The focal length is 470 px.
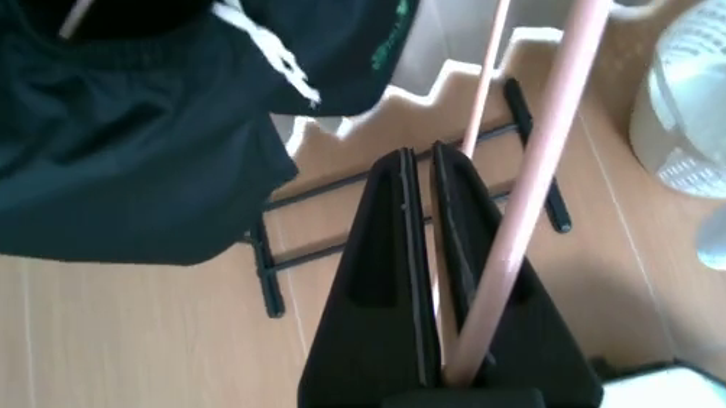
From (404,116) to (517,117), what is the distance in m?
0.299

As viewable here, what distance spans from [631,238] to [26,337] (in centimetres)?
171.7

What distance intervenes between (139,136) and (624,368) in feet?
3.620

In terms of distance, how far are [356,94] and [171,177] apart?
0.275 metres

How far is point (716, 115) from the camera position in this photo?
109.3cm

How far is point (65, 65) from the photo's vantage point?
11.03 inches

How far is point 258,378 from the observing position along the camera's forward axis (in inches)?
49.84

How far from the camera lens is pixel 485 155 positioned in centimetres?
120.8

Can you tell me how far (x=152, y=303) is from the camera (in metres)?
1.391

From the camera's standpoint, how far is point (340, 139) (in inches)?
52.24

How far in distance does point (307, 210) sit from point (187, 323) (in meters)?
0.459

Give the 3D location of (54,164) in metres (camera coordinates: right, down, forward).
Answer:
(-0.185, -0.024, 0.290)

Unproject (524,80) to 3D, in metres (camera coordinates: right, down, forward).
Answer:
(0.422, -0.326, 1.215)

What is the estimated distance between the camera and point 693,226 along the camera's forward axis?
3.458 ft

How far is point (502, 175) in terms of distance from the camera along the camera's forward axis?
3.900ft

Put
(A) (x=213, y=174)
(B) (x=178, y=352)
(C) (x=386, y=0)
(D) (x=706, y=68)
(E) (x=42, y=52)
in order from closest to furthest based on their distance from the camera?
(E) (x=42, y=52) → (A) (x=213, y=174) → (C) (x=386, y=0) → (D) (x=706, y=68) → (B) (x=178, y=352)

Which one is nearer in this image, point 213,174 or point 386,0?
point 213,174

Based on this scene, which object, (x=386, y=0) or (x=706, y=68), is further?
(x=706, y=68)

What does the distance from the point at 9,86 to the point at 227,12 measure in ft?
0.455

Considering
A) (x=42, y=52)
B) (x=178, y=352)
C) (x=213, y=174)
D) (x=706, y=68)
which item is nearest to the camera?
(x=42, y=52)

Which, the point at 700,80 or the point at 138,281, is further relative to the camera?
the point at 138,281

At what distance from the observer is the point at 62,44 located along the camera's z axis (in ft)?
0.883

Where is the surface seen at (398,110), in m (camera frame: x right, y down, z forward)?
(0.097, -0.259, 1.297)
